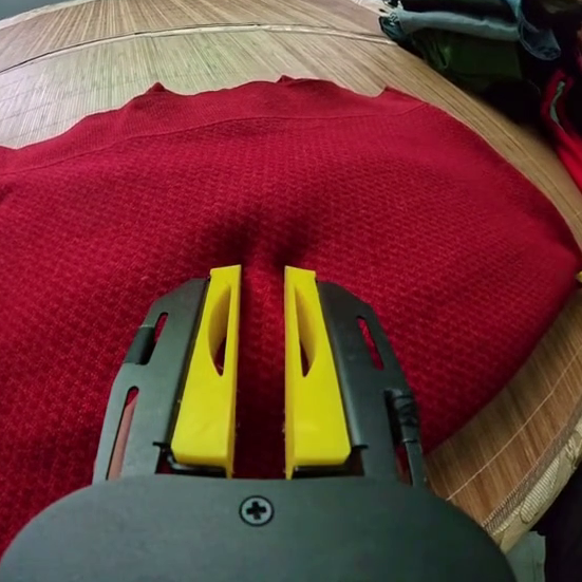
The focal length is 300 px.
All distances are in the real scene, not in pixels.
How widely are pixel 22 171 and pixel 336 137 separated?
12.41 inches

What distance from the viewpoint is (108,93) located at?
0.31 m

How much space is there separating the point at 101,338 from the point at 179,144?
0.609ft

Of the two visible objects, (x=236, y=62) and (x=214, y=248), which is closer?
(x=214, y=248)

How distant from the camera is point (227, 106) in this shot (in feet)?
0.94

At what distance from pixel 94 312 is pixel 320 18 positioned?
3.374 ft

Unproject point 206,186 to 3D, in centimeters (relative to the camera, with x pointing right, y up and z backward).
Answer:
(-6.3, 7.9, -21.0)

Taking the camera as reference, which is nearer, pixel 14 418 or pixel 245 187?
pixel 14 418

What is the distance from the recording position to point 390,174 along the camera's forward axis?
0.26 metres

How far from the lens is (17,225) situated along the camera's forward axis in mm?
166

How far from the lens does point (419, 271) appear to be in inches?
7.96

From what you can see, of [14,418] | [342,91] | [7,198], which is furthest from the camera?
[342,91]

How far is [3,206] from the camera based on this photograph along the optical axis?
6.58 inches

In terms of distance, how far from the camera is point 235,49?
439mm

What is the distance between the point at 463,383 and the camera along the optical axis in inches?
6.64

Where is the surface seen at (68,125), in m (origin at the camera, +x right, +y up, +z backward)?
(-0.272, 0.207, -0.266)

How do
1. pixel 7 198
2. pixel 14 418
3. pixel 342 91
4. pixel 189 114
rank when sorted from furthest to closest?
pixel 342 91 → pixel 189 114 → pixel 7 198 → pixel 14 418

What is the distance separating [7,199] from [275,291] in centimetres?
24.4

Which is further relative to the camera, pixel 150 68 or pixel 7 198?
pixel 150 68

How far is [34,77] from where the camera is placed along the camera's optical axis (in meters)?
0.31

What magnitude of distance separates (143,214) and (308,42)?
0.62 m

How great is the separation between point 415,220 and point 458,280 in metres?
0.06

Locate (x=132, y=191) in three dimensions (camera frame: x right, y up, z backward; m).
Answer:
(-0.118, 0.075, -0.195)
